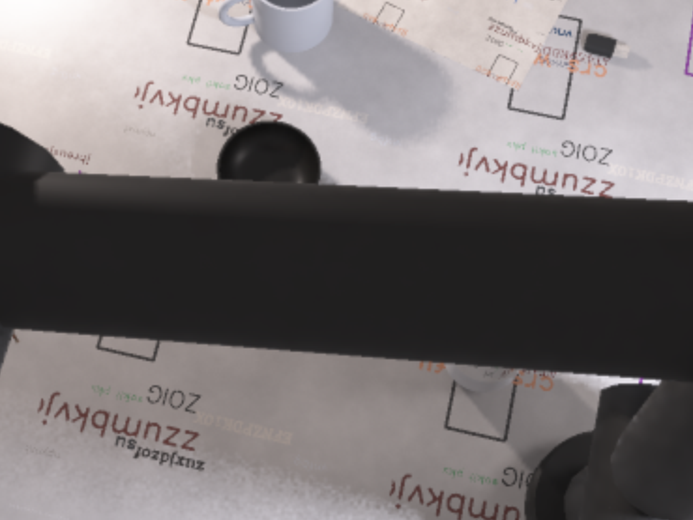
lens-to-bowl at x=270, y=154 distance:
1.24 m
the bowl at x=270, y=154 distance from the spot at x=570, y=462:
0.42 m
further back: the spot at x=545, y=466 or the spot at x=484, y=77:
the spot at x=484, y=77
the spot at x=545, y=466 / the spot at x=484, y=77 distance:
0.41 m
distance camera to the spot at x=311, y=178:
1.22 m
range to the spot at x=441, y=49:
1.29 m
